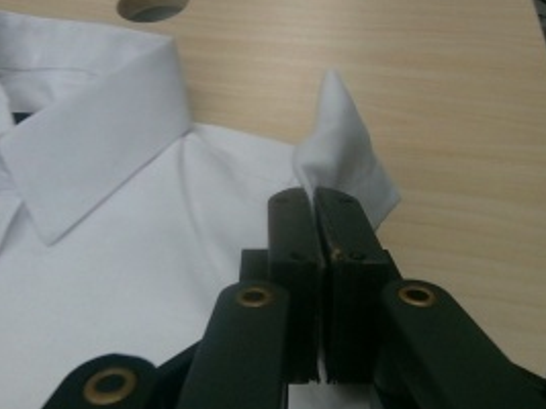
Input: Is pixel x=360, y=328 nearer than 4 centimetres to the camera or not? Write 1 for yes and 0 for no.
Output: 0
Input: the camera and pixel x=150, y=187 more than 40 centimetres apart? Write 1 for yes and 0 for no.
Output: 0
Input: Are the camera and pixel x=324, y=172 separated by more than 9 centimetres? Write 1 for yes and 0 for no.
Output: 1
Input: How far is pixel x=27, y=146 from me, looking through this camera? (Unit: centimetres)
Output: 19 centimetres
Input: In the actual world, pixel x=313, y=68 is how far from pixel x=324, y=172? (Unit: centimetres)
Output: 15 centimetres
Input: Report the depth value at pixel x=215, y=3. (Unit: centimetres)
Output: 30 centimetres
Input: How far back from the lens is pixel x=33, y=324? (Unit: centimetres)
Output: 17 centimetres
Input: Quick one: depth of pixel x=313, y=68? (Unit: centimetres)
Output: 25 centimetres
